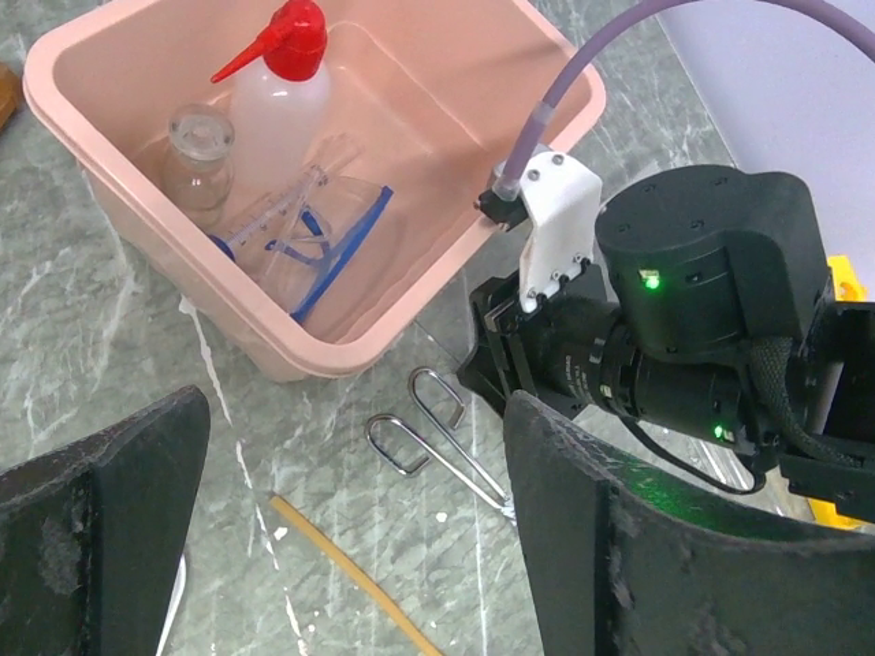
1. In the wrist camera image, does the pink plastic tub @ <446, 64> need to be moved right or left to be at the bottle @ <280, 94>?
left
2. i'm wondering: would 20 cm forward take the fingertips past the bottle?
Nope.
